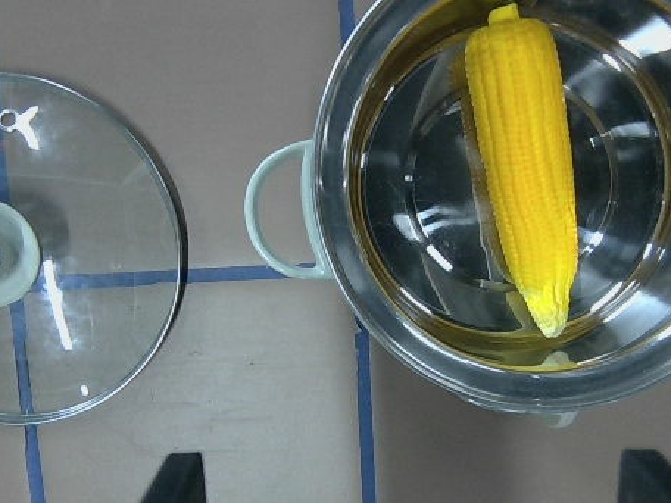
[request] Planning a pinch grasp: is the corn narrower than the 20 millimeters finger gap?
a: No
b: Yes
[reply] a: No
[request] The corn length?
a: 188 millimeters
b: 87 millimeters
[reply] a: 188 millimeters
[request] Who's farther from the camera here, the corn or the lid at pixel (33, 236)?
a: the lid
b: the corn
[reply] a: the lid
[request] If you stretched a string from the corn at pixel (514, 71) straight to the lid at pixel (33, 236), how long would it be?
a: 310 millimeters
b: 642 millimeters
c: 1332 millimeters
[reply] a: 310 millimeters
